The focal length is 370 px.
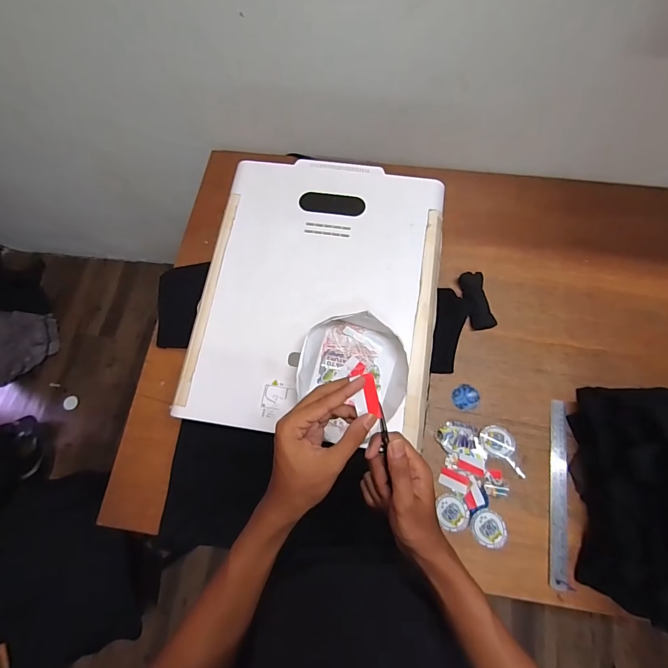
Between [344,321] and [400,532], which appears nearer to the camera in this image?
[400,532]

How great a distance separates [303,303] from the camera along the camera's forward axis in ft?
2.093

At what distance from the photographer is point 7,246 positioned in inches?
71.42

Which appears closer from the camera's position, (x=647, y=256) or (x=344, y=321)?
(x=344, y=321)

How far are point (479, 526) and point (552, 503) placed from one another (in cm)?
14.5

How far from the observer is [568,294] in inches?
31.27

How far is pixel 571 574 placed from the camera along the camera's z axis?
25.29 inches

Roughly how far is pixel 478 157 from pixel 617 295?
54.6cm

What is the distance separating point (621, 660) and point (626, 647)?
0.046 m

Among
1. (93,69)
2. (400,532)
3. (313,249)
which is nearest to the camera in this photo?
(400,532)

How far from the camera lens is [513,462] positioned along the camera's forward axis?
70.4 centimetres

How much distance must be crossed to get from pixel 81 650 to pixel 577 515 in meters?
1.116

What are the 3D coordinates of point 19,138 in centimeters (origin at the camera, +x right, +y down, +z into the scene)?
(-133.4, -82.8, 155.3)

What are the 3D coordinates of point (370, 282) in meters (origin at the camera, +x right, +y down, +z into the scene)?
(0.064, -0.090, 0.645)

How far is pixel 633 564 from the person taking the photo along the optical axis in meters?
0.561

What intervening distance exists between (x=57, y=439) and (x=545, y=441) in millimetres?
1750

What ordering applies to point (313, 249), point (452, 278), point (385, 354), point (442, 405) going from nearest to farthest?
1. point (385, 354)
2. point (313, 249)
3. point (442, 405)
4. point (452, 278)

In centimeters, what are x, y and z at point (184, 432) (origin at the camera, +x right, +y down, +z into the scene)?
(-26.5, 17.5, 64.4)

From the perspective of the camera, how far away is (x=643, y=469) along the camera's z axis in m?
0.562

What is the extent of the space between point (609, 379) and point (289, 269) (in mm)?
671

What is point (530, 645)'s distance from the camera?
123.7 centimetres

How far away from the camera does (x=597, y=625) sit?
1278 millimetres

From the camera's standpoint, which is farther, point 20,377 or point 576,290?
point 20,377
